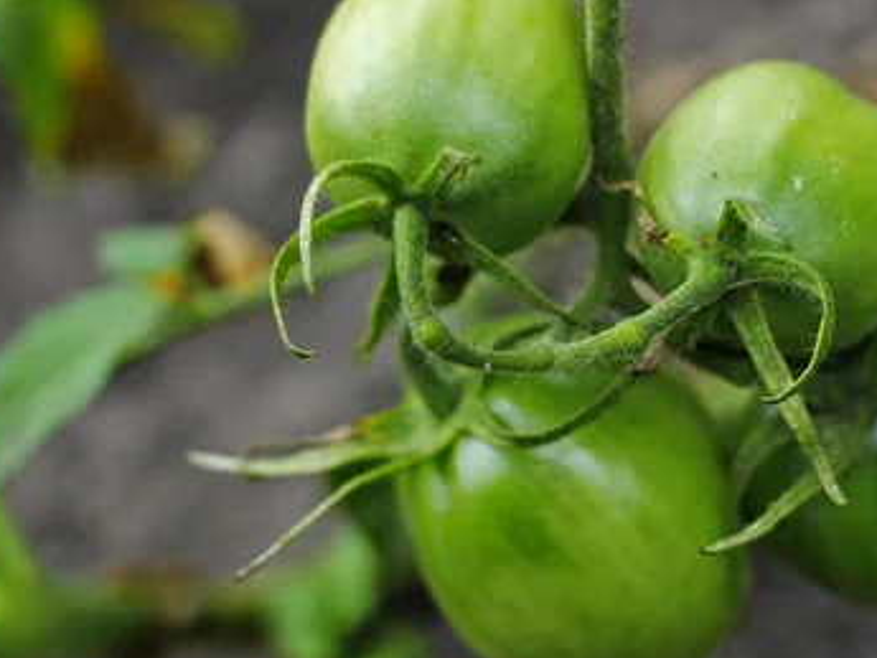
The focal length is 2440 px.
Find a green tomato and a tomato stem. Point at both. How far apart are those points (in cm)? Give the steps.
Green tomato: pixel (580, 537), depth: about 33.8 cm
Tomato stem: pixel (611, 64), depth: about 32.7 cm
Difference in the image plane: about 6.5 cm
Depth difference = 33.8 - 32.7 = 1.1 cm
Straight-line distance = sqrt(difference in the image plane^2 + depth difference^2) = sqrt(6.5^2 + 1.1^2) = 6.6 cm
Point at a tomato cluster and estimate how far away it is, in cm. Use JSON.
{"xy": [725, 280], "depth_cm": 31.4}
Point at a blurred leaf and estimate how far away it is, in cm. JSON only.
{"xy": [39, 31], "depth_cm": 54.8}
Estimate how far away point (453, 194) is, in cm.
32.0
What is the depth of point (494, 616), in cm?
34.7
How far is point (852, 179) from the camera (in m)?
0.328
